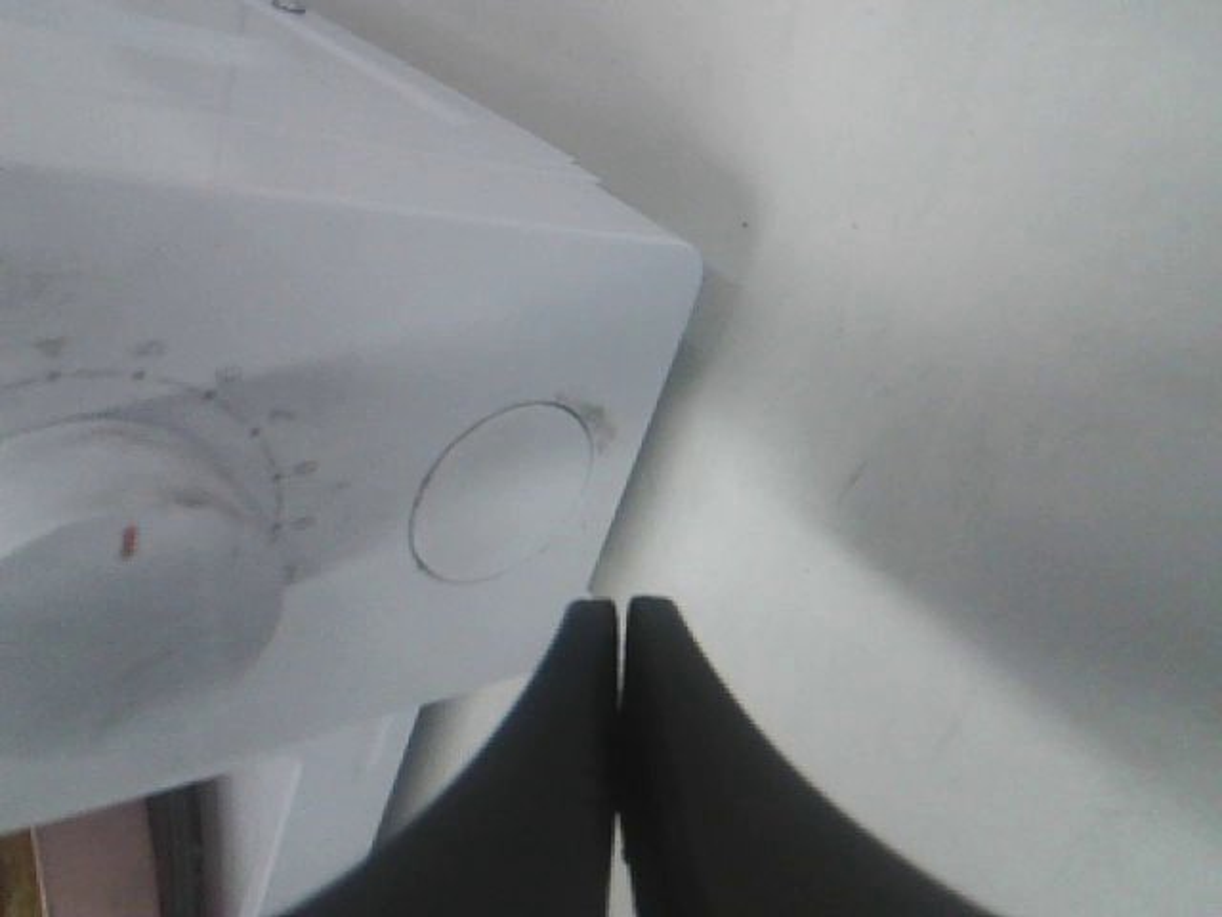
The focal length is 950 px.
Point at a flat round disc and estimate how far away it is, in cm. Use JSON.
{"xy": [501, 493], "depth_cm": 15.4}
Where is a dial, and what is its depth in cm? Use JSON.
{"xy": [115, 575], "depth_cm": 9.9}
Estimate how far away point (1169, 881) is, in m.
0.127
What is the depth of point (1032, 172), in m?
0.137
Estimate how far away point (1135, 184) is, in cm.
12.7
